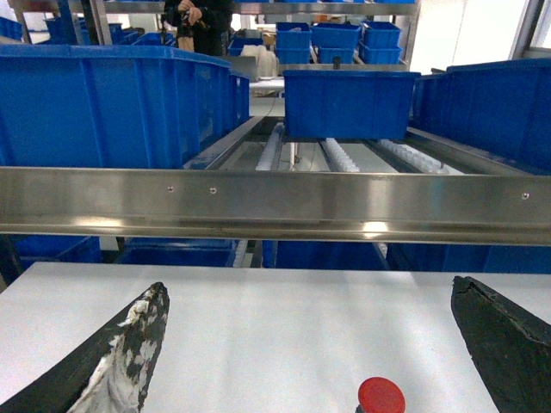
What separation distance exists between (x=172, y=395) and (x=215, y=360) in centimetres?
5.6

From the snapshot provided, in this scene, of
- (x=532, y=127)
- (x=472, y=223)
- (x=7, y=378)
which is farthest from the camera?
(x=532, y=127)

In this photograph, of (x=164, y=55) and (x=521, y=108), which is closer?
(x=164, y=55)

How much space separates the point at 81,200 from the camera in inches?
17.11

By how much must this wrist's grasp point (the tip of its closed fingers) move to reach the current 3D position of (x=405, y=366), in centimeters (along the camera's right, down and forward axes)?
(12.7, 14.9, 28.8)

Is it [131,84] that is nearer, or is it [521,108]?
[131,84]

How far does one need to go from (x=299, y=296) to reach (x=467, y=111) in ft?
2.037

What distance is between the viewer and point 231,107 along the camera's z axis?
76.5 cm

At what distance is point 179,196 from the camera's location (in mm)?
437

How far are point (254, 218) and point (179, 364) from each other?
0.195m

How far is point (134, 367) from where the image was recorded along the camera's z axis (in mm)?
79

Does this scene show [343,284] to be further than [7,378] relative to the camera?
Yes

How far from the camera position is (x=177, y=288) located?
498mm

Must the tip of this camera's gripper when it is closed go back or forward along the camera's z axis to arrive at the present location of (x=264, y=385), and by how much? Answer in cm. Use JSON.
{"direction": "forward", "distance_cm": 26.7}

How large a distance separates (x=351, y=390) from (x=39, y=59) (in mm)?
507

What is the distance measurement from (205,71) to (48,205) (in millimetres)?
308

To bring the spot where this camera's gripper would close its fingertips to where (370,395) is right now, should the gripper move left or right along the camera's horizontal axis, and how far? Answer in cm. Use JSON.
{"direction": "right", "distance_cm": 5.7}

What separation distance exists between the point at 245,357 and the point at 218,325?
6.1cm

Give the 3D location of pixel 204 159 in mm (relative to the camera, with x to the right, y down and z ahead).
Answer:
(-116, -80, 505)

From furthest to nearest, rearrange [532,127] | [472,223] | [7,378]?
[532,127] → [472,223] → [7,378]

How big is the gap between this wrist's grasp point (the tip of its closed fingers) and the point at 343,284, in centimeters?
42.2

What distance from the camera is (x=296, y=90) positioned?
2.908 ft

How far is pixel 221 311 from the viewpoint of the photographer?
0.461 metres

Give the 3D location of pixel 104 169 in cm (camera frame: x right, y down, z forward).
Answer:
(-20.5, -5.1, 39.5)

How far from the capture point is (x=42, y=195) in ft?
1.424

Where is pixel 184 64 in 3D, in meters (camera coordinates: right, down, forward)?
(-0.131, -0.198, 0.456)

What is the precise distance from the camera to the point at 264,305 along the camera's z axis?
47.1 cm
